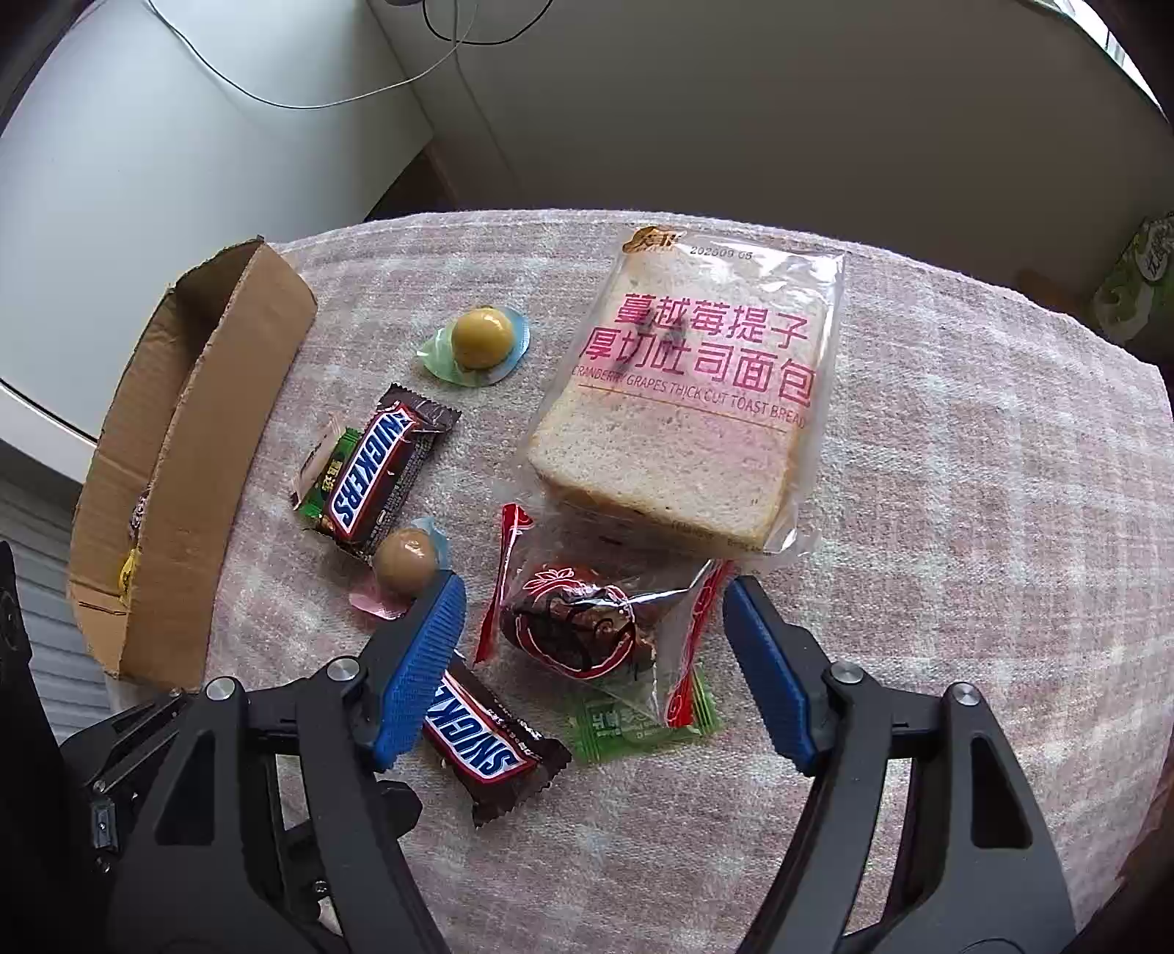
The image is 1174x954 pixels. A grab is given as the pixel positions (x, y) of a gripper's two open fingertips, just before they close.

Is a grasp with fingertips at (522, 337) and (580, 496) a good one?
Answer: No

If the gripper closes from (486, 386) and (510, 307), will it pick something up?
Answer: Yes

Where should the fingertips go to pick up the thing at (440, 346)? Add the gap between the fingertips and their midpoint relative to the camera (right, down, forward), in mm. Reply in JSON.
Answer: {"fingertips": [[464, 288], [498, 409]], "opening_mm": 77, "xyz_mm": [-49, -55, 192]}

